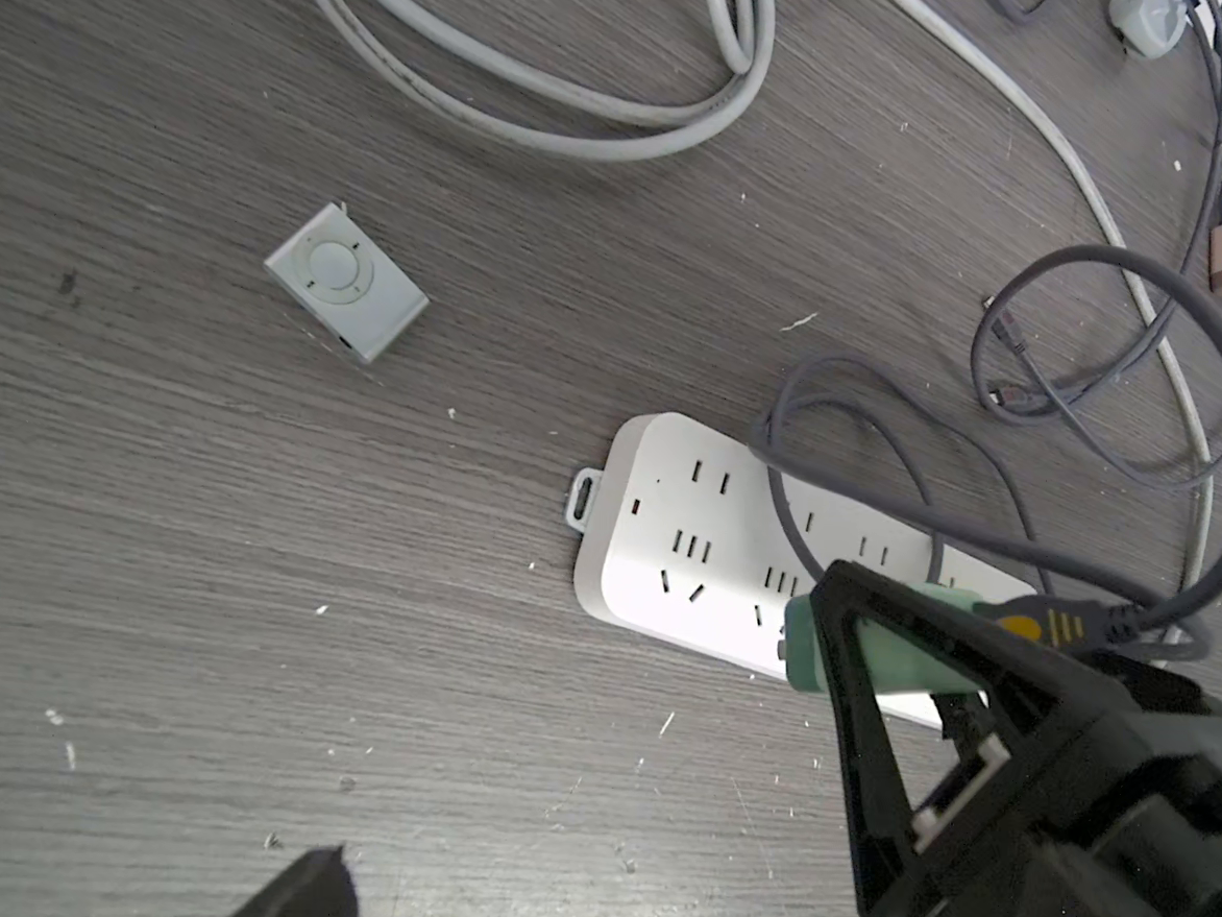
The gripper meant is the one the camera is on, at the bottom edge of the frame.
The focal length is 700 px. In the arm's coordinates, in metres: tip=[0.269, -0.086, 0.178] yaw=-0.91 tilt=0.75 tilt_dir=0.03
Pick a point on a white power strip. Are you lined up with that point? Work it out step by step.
White power strip: at (689, 571)
Spot straight below the gripper: (446, 710)
Gap right in the image: about 0.077 m
Gap up in the image: about 0.044 m
Image right, in the arm's axes = (cos(yaw), sin(yaw)) = (cos(-0.91), sin(-0.91)) = (0.614, -0.790)
Image up, in the arm's axes = (-sin(yaw), cos(yaw)) = (0.790, 0.614)
Move = gap right * image right + gap up * image up = 0.077 * (0.614, -0.790) + 0.044 * (0.790, 0.614) = (0.082, -0.034) m
Goal = tip + move = (0.269, -0.086) + (0.082, -0.034) = (0.351, -0.120) m
Distance to move = sqrt(0.082^2 + (-0.034)^2) = 0.089 m
Lined up (within 0.02 m)? 0.089 >= 0.02, so no
